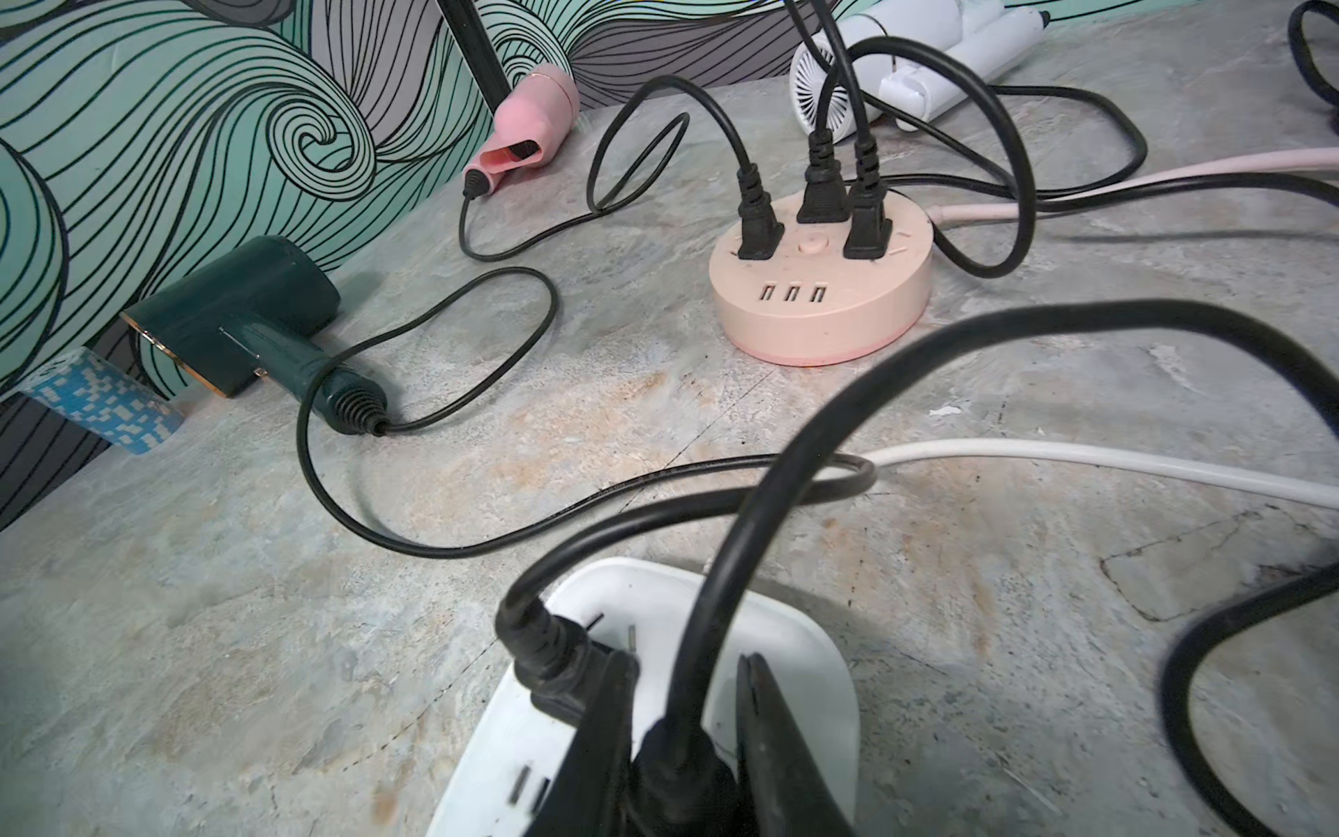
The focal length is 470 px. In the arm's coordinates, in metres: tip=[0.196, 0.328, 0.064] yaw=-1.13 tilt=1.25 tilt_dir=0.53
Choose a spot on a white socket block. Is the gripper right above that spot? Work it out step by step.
White socket block: pixel (812, 638)
Going straight down, the gripper lands at: (739, 751)
Gap right in the image ≈ 0.026 m
Gap up in the image ≈ 0.016 m
Image right, in the arm's axes = (cos(yaw), sin(yaw)) = (cos(-1.13), sin(-1.13)) = (0.427, -0.904)
Image up, in the arm's axes = (-sin(yaw), cos(yaw)) = (0.904, 0.427)
Move = gap right · image right + gap up · image up = 0.026 · (0.427, -0.904) + 0.016 · (0.904, 0.427) = (0.026, -0.017) m
Target = tip + move = (0.196, 0.328) + (0.026, -0.017) = (0.222, 0.311) m
Distance to move = √(0.026² + (-0.017)²) = 0.031 m
Lined up (within 0.02 m)? 0.031 ≥ 0.02, so no
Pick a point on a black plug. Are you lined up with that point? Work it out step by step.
Black plug: pixel (670, 768)
Going straight down, the gripper lands at: (739, 751)
Gap right in the image ≈ 0.005 m, ignoring height (the point only appears left of the landing spot because of the viewpoint)
Gap up in the image ≈ -0.018 m
Image right, in the arm's axes = (cos(yaw), sin(yaw)) = (cos(-1.13), sin(-1.13)) = (0.427, -0.904)
Image up, in the arm's axes = (-sin(yaw), cos(yaw)) = (0.904, 0.427)
Move = gap right · image right + gap up · image up = 0.005 · (0.427, -0.904) + (-0.018) · (0.904, 0.427) = (-0.014, -0.012) m
Target = tip + move = (0.196, 0.328) + (-0.014, -0.012) = (0.182, 0.316) m
Distance to move = √((-0.014)² + (-0.012)²) = 0.018 m
Lined up (within 0.02 m)? 0.018 < 0.02, so yes
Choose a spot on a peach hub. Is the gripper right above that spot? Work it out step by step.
Peach hub: pixel (819, 319)
Going straight down, the gripper lands at: (739, 751)
Gap right in the image ≈ 0.052 m
Gap up in the image ≈ 0.139 m
Image right, in the arm's axes = (cos(yaw), sin(yaw)) = (cos(-1.13), sin(-1.13)) = (0.427, -0.904)
Image up, in the arm's axes = (-sin(yaw), cos(yaw)) = (0.904, 0.427)
Move = gap right · image right + gap up · image up = 0.052 · (0.427, -0.904) + 0.139 · (0.904, 0.427) = (0.148, 0.012) m
Target = tip + move = (0.196, 0.328) + (0.148, 0.012) = (0.344, 0.340) m
Distance to move = √(0.148² + 0.012²) = 0.148 m
Lined up (within 0.02 m)? 0.148 ≥ 0.02, so no
